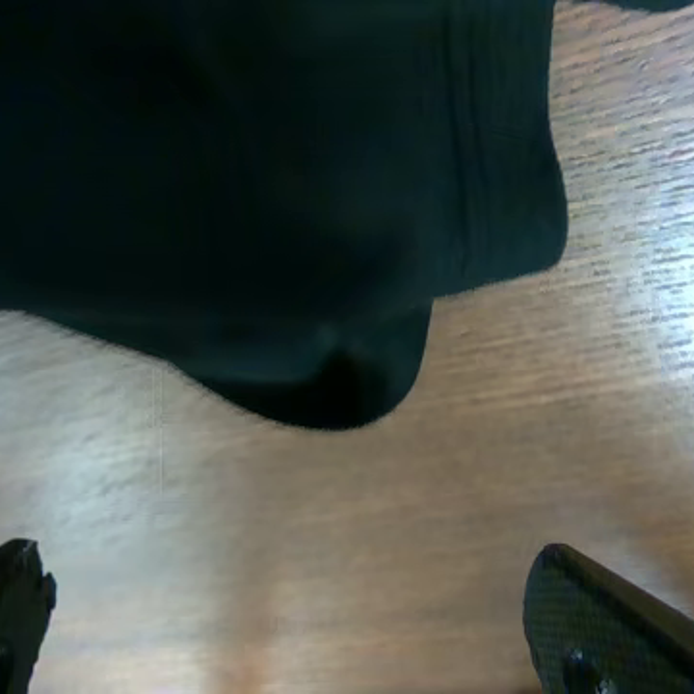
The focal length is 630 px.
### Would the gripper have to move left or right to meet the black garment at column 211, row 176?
left

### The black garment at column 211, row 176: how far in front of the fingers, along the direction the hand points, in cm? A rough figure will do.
6

